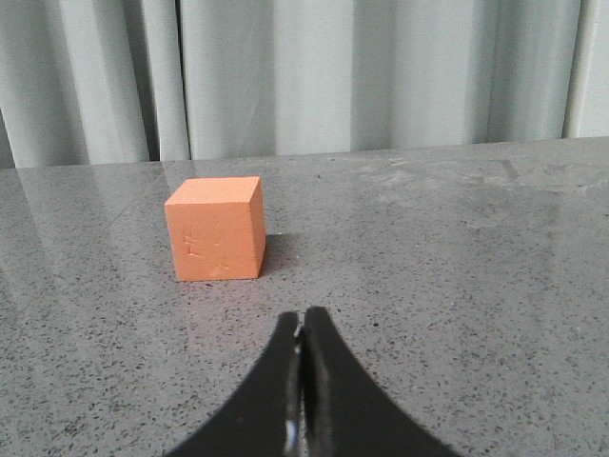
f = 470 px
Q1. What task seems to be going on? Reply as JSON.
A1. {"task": "reaching for an orange block, possibly to pick it up"}

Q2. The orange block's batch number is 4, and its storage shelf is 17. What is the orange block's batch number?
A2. Batch number 4.

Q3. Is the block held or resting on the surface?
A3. The block is resting on the surface.

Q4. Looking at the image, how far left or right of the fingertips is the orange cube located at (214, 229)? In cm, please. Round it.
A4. 7 centimetres to the left.

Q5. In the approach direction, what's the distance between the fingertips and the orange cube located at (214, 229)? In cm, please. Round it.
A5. 21 centimetres.

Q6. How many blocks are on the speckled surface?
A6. There is one block on the surface.

